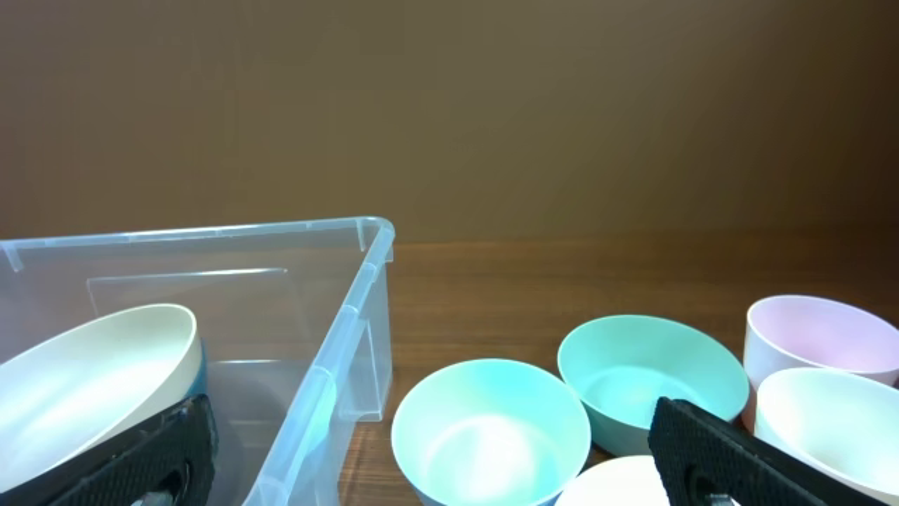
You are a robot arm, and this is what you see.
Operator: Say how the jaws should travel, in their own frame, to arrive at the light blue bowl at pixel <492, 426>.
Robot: right: 3.3 cm, then down: 17.9 cm, then forward: 17.3 cm
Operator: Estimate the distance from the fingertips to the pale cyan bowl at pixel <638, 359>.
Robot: 31.6 cm
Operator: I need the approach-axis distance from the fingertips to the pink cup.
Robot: 18.6 cm
